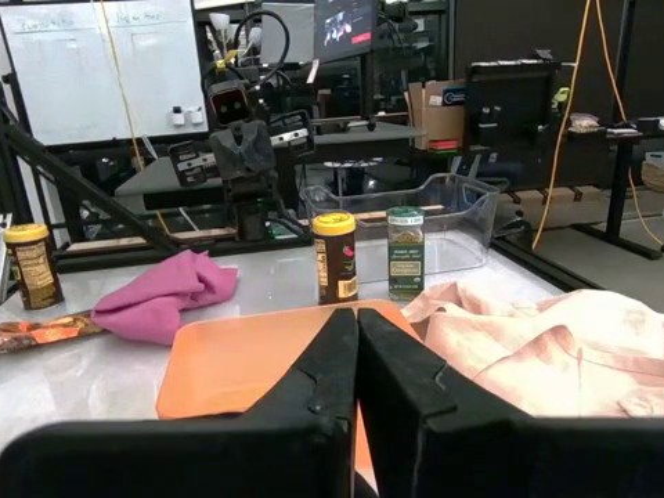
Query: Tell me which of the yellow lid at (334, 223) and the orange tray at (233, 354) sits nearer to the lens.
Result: The orange tray
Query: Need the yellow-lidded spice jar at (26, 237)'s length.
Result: Approx. 4.4 in
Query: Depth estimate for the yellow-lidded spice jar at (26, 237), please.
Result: Approx. 22.4 in
